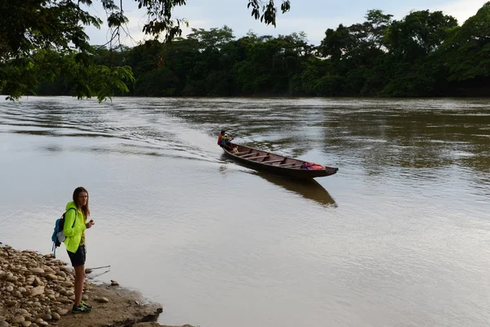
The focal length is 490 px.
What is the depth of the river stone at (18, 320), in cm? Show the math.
Edge pixels: (10, 320), (25, 318)
Physical size ≈ 16.3 cm
Apparent size = √((25 − 10)² + (320 − 318)²) = 15 px
Distance = focal length × physical size / apparent size = 490 × 16.3 / 15 = 532.5 cm
